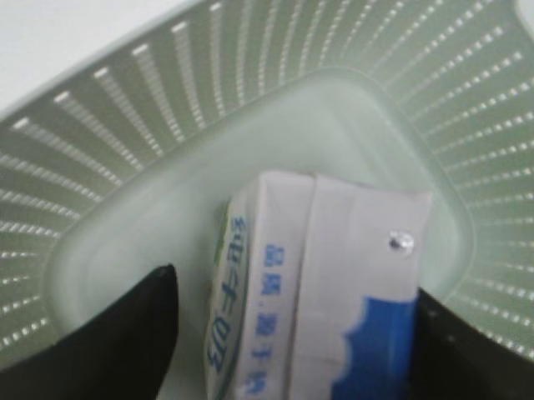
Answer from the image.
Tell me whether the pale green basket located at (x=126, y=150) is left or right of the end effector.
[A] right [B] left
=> B
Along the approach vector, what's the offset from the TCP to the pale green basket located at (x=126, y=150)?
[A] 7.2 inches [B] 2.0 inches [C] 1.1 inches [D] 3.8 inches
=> B
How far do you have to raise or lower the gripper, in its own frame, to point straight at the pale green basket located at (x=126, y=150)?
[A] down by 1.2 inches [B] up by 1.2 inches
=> B
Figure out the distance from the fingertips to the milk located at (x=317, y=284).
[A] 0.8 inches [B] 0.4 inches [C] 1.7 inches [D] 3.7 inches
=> C
